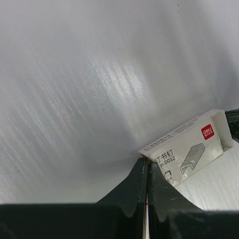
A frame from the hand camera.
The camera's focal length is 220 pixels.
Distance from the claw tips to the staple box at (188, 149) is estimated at 3 centimetres.
